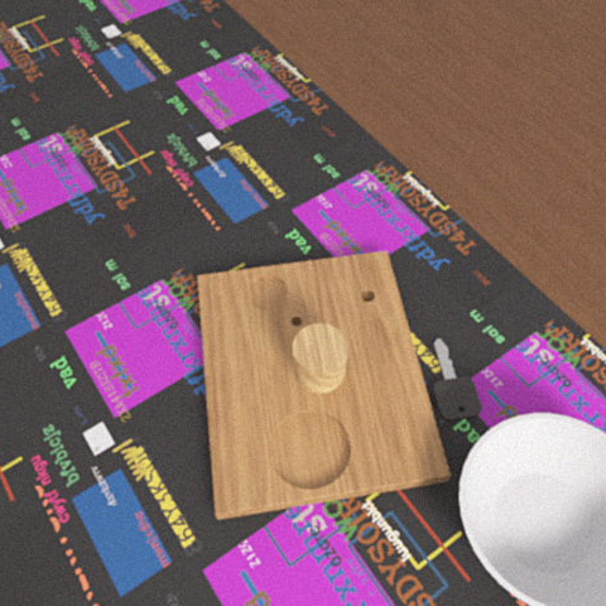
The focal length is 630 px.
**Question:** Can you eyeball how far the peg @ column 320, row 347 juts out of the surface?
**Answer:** 30 millimeters

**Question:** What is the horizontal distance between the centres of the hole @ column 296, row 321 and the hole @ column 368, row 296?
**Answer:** 53 millimeters

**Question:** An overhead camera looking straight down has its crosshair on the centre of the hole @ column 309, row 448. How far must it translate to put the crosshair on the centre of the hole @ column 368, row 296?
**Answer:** 115 millimeters

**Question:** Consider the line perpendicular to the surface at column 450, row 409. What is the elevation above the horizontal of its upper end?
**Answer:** 89 deg

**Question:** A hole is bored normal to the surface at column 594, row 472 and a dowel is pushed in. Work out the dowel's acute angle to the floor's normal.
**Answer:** 50 deg

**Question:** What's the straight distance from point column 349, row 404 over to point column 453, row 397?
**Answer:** 68 millimeters

